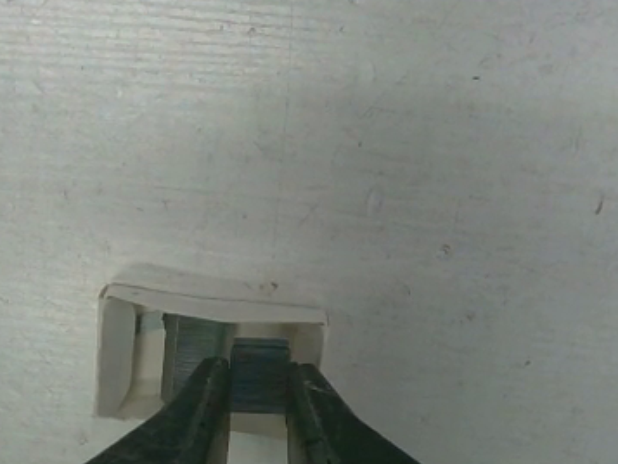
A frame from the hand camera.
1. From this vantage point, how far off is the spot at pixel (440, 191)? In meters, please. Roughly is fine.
~0.16 meters
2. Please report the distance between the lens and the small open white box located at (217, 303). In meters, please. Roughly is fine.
~0.16 meters
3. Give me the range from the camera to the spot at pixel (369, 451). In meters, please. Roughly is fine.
~0.09 meters
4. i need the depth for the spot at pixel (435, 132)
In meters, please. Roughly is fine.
~0.16 meters
